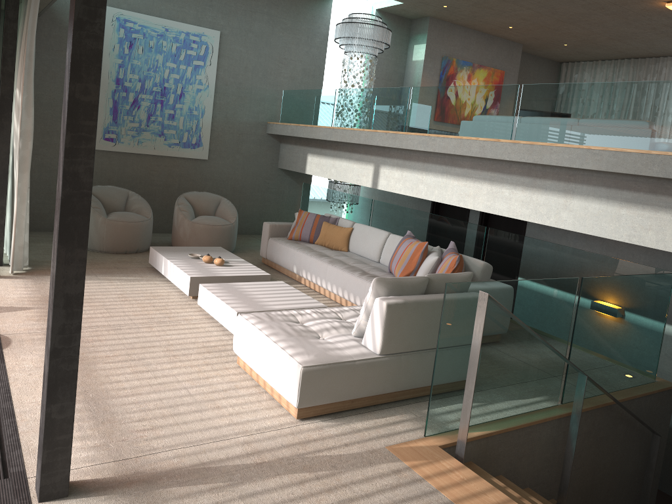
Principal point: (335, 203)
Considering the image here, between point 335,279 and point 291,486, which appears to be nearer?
point 291,486

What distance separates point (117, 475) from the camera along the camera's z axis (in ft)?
9.29

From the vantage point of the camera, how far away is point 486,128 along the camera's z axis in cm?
612

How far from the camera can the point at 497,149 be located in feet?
18.8

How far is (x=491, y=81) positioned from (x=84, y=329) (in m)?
9.62

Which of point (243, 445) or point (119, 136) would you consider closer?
point (243, 445)

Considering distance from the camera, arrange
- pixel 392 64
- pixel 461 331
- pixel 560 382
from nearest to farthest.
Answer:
pixel 461 331 → pixel 560 382 → pixel 392 64

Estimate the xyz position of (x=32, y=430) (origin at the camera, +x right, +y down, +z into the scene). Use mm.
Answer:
(-1641, 1230, 3135)

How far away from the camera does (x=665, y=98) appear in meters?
4.59

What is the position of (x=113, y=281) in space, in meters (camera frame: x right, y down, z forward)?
(-2.38, 0.83, 6.19)

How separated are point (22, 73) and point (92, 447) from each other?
431cm

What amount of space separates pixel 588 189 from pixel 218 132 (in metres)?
6.07

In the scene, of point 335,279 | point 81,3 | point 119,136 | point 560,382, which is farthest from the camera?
point 119,136

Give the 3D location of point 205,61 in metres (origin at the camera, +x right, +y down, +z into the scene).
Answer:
(-2.06, -2.24, 9.16)

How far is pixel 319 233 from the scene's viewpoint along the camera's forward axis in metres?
7.58

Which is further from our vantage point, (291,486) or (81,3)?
(291,486)

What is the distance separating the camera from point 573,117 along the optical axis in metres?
5.27

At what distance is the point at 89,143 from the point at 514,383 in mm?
3135

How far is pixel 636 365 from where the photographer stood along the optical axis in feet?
16.0

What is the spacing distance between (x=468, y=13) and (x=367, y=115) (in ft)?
12.3

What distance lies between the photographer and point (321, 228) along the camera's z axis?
7.62 m

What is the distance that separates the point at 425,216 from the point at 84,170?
5717 millimetres

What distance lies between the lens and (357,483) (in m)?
3.01
